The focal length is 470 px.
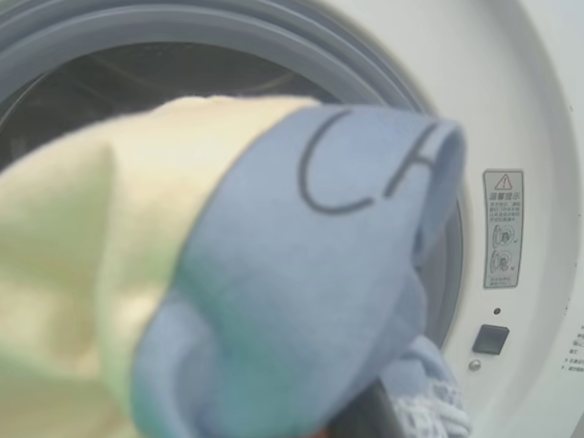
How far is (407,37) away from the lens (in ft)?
0.818

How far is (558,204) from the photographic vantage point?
28.4cm

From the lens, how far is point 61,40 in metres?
0.228

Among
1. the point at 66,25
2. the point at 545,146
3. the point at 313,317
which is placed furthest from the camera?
the point at 545,146

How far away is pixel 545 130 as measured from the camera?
26.9cm

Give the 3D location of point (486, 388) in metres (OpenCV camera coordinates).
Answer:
(0.146, 0.127, 0.332)

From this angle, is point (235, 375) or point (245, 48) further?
point (245, 48)

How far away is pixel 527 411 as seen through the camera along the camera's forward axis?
323 mm

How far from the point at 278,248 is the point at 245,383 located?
0.73 inches

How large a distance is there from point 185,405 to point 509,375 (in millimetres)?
330

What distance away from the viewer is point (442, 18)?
247 mm

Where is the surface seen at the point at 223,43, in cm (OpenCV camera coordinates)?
(-3.3, -8.6, 24.0)

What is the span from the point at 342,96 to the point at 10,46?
6.26 inches

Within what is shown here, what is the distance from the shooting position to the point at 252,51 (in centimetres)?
24.3

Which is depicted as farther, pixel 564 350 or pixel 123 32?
pixel 564 350

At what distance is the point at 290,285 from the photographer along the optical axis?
0.060 metres

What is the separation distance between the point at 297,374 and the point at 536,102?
0.261 meters

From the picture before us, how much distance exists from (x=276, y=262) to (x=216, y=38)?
20.3 centimetres

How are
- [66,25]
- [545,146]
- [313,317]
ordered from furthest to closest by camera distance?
[545,146], [66,25], [313,317]

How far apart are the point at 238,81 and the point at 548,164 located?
18.8 centimetres

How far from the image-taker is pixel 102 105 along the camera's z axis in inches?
9.86

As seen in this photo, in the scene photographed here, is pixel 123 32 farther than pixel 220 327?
Yes

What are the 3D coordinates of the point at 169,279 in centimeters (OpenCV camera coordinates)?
(-1.6, 0.8, 6.4)
